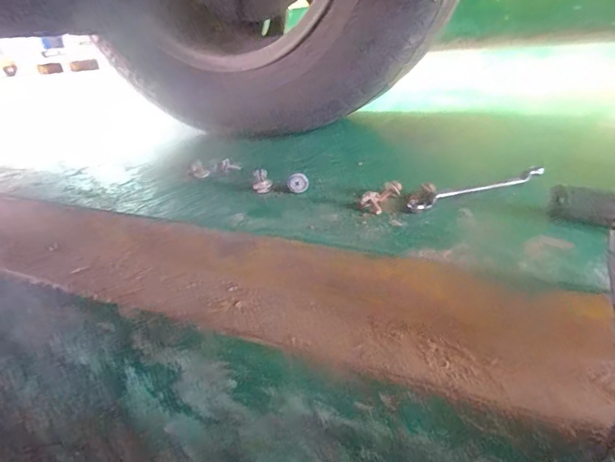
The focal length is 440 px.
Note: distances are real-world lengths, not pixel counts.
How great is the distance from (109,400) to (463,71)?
4.599 ft

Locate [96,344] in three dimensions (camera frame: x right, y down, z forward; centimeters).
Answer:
(-21.6, 11.7, 48.6)

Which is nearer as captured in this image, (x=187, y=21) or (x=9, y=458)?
(x=9, y=458)

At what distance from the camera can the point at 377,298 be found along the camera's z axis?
340 millimetres

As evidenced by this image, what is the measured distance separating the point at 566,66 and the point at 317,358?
1.368 meters

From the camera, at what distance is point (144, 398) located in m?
0.480

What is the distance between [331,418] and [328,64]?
16.10 inches

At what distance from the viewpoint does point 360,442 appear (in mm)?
335

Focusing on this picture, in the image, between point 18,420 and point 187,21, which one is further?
point 187,21

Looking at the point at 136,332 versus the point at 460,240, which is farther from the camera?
the point at 136,332

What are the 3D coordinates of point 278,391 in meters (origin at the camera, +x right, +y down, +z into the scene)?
(-0.021, 0.127, 0.359)

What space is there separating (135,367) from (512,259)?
371 millimetres

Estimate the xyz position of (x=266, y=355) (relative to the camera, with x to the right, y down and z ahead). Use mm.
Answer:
(-30, 96, 346)

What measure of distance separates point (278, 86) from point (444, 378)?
0.452 meters

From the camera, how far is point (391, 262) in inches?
12.80

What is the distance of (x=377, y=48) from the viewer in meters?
0.509

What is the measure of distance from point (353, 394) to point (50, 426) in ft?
1.532

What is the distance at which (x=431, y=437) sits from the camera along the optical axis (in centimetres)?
29.4

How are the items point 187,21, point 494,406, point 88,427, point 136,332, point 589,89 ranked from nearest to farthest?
1. point 494,406
2. point 136,332
3. point 88,427
4. point 187,21
5. point 589,89

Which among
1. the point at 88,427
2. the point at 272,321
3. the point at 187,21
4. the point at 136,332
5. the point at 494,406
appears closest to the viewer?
the point at 494,406

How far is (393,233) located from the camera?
0.341 metres

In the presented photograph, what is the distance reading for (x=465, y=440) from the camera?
0.916 feet

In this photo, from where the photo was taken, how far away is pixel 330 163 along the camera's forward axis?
503mm
